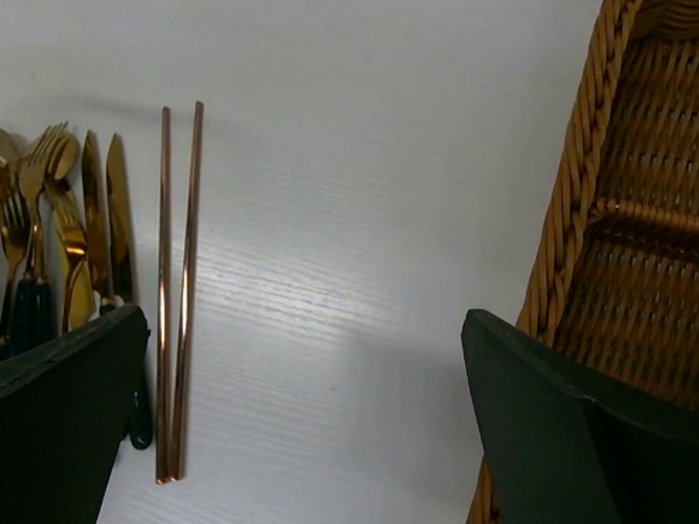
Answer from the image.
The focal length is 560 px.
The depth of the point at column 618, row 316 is 28.5 centimetres.
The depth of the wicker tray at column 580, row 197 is 24.5 centimetres.
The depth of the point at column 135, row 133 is 34.9 centimetres.
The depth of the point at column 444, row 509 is 29.5 centimetres.
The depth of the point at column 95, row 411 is 11.7 centimetres.
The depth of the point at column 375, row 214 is 31.9 centimetres.
